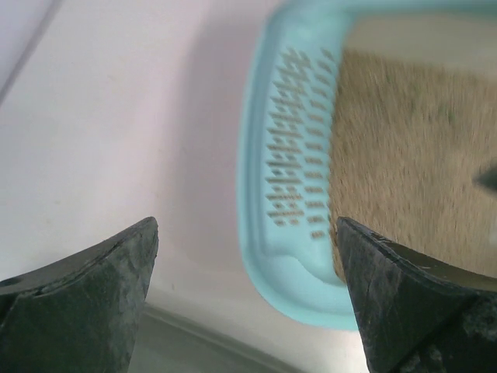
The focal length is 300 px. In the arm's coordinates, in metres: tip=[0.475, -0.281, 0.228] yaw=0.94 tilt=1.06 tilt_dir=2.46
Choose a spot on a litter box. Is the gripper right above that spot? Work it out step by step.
Litter box: pixel (283, 159)
Where the gripper would land: (232, 235)
Gap right in the image ≈ 0.041 m
Gap up in the image ≈ 0.061 m
Image right, in the arm's axes = (cos(yaw), sin(yaw)) = (cos(0.94), sin(0.94)) = (0.590, 0.808)
Image up, in the arm's axes = (-sin(yaw), cos(yaw)) = (-0.808, 0.590)
Move = gap right × image right + gap up × image up = 0.041 × (0.590, 0.808) + 0.061 × (-0.808, 0.590) = (-0.025, 0.069) m
New position = tip + move = (0.475, -0.281) + (-0.025, 0.069) = (0.450, -0.212) m
Distance to move = √((-0.025)² + 0.069²) = 0.073 m
Lined up (within 0.02 m)? 0.073 ≥ 0.02, so no
